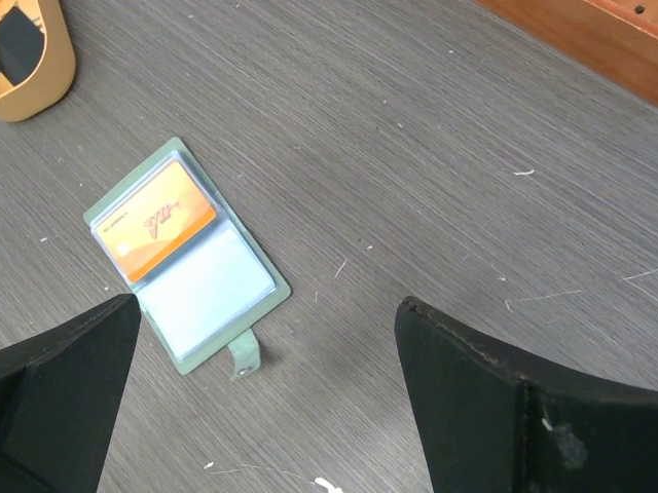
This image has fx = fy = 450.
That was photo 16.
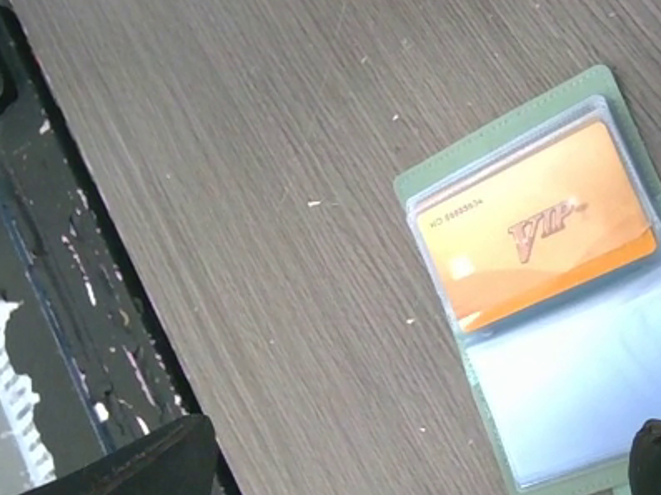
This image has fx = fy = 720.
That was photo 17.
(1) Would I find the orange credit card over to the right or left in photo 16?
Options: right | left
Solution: left
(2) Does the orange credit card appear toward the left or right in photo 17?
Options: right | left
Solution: right
